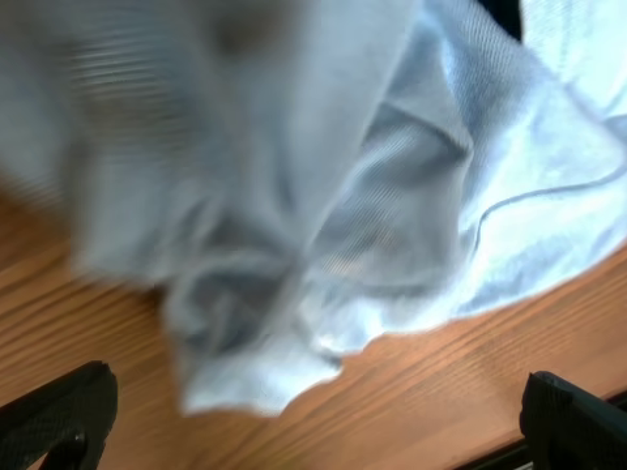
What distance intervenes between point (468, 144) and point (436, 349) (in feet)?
0.569

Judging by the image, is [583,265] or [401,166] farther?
[583,265]

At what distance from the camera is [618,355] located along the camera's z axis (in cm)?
31.0

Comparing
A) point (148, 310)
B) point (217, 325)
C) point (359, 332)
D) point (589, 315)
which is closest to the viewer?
point (217, 325)

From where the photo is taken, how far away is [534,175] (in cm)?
13.2

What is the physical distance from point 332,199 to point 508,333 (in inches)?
7.81

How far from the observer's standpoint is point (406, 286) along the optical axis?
0.456 feet

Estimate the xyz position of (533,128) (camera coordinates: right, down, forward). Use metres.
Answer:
(0.061, -0.029, 0.116)

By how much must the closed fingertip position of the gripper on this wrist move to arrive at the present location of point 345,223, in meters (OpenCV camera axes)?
(0.008, -0.037, 0.026)

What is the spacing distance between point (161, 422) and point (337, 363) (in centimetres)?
12.3

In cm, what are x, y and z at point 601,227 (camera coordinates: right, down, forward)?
(10.8, -0.3, 15.6)

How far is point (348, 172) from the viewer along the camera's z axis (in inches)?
4.27

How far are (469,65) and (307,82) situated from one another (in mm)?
40

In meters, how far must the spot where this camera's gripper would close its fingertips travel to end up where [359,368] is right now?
0.159

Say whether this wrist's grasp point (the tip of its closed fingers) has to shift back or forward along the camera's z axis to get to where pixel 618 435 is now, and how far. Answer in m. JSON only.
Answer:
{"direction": "back", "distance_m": 0.030}

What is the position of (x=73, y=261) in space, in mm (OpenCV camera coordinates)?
(-89, 10, 159)

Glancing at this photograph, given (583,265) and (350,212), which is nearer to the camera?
(350,212)

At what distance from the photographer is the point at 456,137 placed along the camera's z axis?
0.106 meters

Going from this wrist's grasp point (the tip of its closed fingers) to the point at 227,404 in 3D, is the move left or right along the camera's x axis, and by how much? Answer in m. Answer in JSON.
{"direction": "left", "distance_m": 0.032}

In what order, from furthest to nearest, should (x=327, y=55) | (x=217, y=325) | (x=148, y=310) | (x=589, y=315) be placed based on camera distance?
(x=589, y=315) → (x=148, y=310) → (x=217, y=325) → (x=327, y=55)

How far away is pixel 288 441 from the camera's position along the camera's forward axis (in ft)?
0.915

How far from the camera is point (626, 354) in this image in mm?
312

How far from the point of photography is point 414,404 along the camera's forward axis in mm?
286

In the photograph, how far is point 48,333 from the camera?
7.02 inches

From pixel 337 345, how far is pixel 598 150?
0.111 meters

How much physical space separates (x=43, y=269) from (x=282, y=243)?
102mm

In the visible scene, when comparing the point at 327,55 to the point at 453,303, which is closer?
the point at 327,55
